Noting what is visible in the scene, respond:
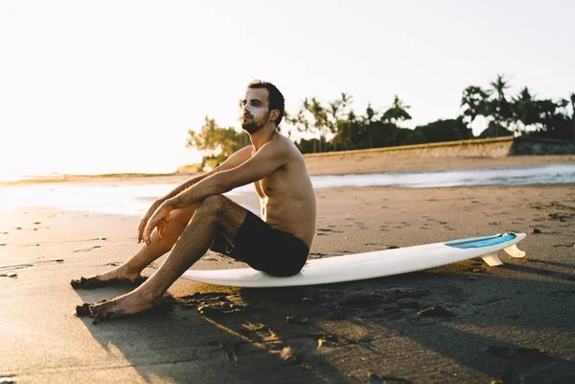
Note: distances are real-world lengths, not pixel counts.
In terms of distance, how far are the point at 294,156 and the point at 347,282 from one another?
910 mm

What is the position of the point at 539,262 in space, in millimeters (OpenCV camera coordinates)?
(1808, 506, 3760)

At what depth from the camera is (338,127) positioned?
56594 mm

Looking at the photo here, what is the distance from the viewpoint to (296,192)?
3020 mm

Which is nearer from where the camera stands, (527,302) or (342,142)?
(527,302)

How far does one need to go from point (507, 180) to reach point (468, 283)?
11086mm

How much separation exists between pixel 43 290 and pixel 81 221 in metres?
4.12

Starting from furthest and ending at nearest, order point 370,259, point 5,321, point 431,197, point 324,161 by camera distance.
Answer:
point 324,161 → point 431,197 → point 370,259 → point 5,321

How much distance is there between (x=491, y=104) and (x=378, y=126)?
10.8 metres

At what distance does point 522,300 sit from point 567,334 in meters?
0.59

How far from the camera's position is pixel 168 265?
2711mm

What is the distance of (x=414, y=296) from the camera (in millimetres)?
2986

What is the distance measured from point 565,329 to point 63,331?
2.30 meters

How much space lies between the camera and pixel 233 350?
7.09 ft

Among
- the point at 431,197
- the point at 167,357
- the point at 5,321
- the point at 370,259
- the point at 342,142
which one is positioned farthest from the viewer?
the point at 342,142

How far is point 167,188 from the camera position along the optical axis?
53.8 ft

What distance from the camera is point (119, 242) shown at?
5172 mm

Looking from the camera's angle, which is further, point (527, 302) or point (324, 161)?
point (324, 161)

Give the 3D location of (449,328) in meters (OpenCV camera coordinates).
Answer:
(0.74, 0.63, 2.39)

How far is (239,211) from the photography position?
280 cm

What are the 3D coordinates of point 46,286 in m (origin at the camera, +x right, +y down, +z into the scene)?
(-1.55, 0.61, 3.37)

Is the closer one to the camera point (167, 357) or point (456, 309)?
point (167, 357)

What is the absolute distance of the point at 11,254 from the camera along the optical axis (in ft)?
15.0
